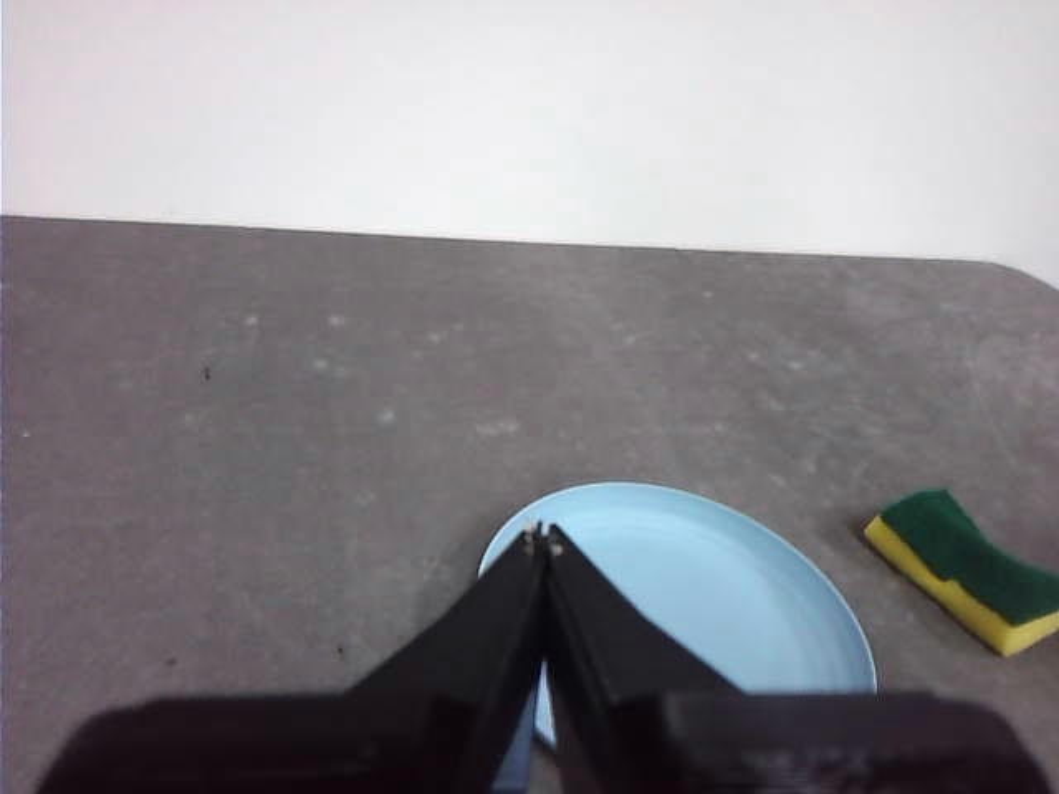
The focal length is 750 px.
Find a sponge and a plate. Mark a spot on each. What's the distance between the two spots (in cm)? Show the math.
Sponge: pixel (968, 568), depth ≈ 44.3 cm
Plate: pixel (712, 579), depth ≈ 43.6 cm
Offset in the image plane ≈ 15.1 cm
Depth offset = 44.3 - 43.6 = 0.7 cm
Total distance = √(offset in the image plane² + depth offset²) = √(15.1² + 0.7²) = 15.1 cm
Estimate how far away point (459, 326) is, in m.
0.661
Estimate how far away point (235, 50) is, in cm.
66.6
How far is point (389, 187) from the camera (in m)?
0.772
